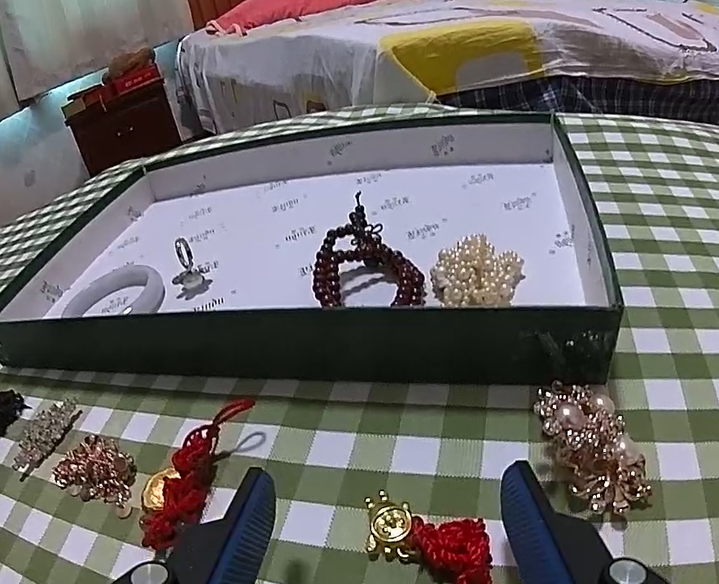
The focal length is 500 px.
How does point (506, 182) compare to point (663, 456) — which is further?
point (506, 182)

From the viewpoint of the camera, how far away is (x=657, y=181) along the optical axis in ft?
0.926

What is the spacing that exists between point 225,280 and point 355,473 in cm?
15.1

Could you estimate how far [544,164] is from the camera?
315mm

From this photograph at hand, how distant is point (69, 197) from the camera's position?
0.530 m

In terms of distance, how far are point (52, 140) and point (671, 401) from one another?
270.1cm

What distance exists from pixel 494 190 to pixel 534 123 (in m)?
0.063

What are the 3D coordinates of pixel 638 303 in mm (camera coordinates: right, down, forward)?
(119, 2, 191)

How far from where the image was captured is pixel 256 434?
174 mm

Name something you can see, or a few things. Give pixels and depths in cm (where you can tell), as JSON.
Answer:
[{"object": "nightstand", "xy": [121, 122], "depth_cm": 192.9}, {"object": "red tassel", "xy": [431, 542], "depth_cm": 11.9}, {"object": "bed", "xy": [484, 32], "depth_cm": 55.2}, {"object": "dark red bead bracelet", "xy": [370, 277]}, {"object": "pearl-gold brooch", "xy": [594, 448], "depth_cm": 12.5}]

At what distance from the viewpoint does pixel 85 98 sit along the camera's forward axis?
1.832 meters

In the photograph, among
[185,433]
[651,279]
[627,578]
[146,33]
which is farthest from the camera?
[146,33]

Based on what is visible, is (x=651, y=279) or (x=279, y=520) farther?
(x=651, y=279)

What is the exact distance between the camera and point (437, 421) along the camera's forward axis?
16.3 centimetres

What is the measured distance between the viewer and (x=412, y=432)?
16.1 centimetres

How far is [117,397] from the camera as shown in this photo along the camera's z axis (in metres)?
0.207

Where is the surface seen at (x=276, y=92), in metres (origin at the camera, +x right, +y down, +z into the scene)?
(-0.158, -0.380, 0.885)

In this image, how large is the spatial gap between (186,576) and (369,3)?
7.353 feet
